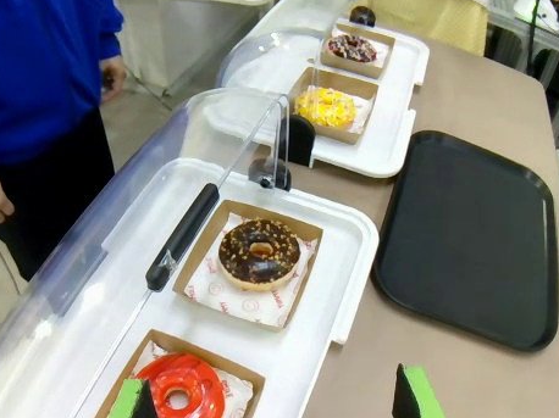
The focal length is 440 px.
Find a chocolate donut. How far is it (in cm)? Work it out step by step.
Pixel: (260, 250)
Endpoints: (220, 250), (298, 258)
Size in the image = sqrt((298 - 220)**2 + (258 - 250)**2) = 78 px
True size ~ 8.9 cm
Distance = focal length * true size / size in the image = 440 * 8.9 / 78 = 50.2 cm
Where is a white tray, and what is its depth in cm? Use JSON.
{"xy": [287, 356], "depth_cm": 45.6}
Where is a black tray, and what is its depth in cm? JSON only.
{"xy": [466, 258], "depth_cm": 53.3}
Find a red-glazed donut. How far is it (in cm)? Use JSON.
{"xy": [176, 372], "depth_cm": 41.1}
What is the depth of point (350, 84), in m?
0.714
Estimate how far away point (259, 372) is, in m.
0.447
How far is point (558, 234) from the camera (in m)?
0.554
